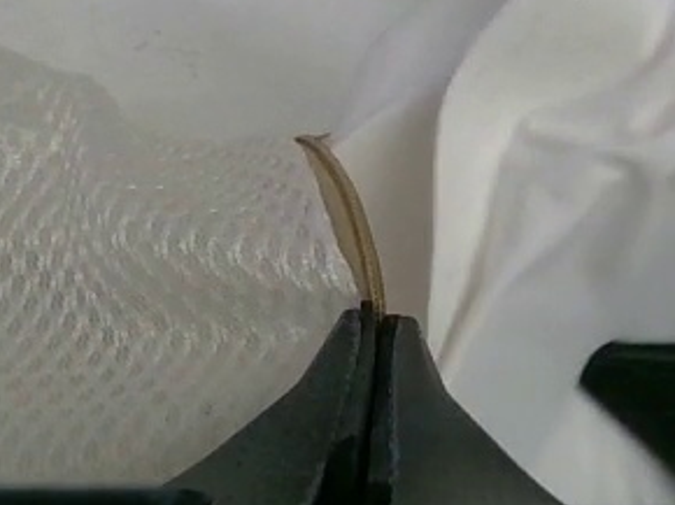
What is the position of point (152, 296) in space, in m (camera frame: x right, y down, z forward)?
(-0.058, 0.014, 0.295)

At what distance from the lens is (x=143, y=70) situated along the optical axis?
1.093 feet

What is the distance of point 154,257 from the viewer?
0.30m

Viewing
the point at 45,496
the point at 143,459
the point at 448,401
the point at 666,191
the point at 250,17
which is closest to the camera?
the point at 45,496

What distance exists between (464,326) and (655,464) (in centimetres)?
7.9

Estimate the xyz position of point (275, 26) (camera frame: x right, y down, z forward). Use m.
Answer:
(-0.025, -0.093, 0.376)

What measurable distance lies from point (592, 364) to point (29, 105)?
0.638 ft

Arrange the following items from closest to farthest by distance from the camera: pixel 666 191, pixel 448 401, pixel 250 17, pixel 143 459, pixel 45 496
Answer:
pixel 45 496
pixel 448 401
pixel 666 191
pixel 143 459
pixel 250 17

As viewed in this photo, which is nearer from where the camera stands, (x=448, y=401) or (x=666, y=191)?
(x=448, y=401)

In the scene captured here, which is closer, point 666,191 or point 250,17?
point 666,191

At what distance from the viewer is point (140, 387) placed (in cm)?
29.0

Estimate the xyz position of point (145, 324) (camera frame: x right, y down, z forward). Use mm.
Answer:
(-60, 22, 294)

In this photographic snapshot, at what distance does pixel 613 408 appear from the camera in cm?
21.4

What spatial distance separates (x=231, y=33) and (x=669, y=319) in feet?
0.72

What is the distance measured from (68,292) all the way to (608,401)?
16.4 centimetres

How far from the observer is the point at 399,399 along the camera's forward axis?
10.3 cm

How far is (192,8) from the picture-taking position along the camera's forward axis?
35.1cm

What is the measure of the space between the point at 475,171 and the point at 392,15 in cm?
26.6

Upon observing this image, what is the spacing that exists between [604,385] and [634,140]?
2.49 inches

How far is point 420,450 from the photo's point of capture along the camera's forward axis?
0.09 meters

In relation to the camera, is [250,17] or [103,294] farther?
[250,17]

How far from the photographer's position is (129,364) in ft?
0.95

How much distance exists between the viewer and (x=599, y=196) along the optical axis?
0.594 ft
